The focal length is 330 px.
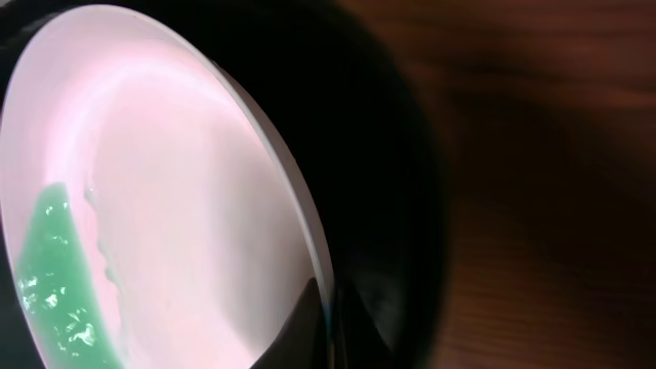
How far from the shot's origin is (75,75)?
141mm

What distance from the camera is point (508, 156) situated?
0.630 ft

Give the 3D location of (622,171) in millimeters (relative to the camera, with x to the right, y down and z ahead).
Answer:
(167, -6, 185)

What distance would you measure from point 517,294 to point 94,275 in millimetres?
218

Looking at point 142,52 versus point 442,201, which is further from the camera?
point 442,201

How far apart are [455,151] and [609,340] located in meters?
0.12

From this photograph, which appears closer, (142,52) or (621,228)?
(142,52)

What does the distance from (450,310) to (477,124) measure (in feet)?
0.35

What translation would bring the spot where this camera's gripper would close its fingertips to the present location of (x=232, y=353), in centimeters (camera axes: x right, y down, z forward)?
(-3.9, 3.6, 4.3)

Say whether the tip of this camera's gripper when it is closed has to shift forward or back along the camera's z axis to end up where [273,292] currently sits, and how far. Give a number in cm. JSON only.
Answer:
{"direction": "forward", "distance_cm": 3.3}

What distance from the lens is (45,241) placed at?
0.16 meters

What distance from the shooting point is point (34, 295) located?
0.16m

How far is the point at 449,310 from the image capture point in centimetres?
17.7

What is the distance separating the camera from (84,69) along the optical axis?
0.458 ft

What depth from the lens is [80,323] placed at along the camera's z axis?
16.3 centimetres

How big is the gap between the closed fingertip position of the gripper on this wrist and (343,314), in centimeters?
2.5

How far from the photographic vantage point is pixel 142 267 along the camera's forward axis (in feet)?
0.51

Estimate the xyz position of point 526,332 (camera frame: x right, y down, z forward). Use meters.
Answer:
(0.106, 0.078, 0.173)

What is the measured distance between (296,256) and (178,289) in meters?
0.07

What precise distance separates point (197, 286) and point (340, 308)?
95 millimetres

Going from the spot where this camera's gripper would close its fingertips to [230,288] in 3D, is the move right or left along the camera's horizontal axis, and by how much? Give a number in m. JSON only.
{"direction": "left", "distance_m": 0.039}

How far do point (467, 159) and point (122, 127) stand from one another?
180 millimetres

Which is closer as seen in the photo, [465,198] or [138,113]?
[138,113]

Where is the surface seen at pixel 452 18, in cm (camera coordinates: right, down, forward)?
(8.2, -10.5, 21.2)

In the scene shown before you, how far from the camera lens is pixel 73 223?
16.3cm
